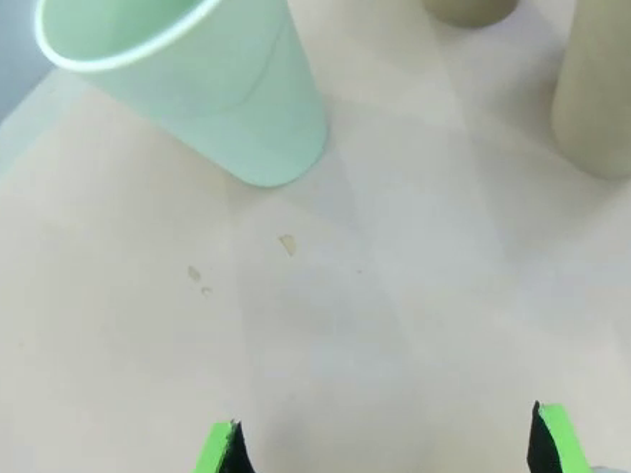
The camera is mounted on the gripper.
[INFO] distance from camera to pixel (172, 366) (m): 0.288
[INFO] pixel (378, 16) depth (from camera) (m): 0.307
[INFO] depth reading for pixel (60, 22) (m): 0.166
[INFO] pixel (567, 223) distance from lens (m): 0.255
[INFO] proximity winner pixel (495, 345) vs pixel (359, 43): pixel (495, 345)
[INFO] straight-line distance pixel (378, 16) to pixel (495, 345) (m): 0.210
